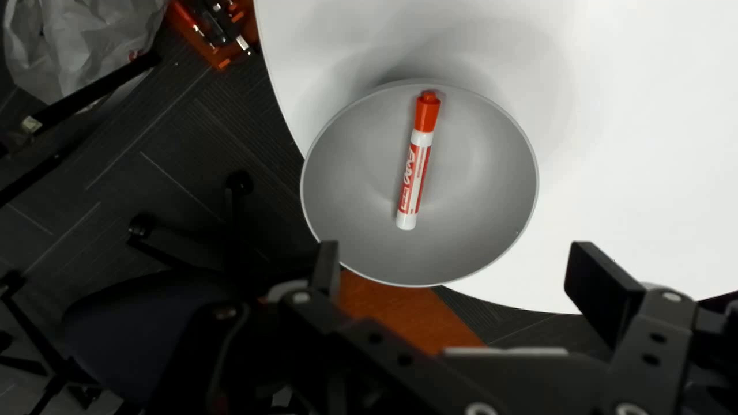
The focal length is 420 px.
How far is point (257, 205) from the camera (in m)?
1.27
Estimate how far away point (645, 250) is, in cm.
41.0
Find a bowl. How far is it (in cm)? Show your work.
Position in the image: (461, 196)
Opposite edges: (398, 285), (441, 85)
Apparent span = sqrt((441 - 398)^2 + (285 - 85)^2) = 205 px
Real span: about 16.9 cm
Distance = focal length * real span / apparent span = 420 * 16.9 / 205 = 34.6 cm
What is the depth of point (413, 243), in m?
0.38
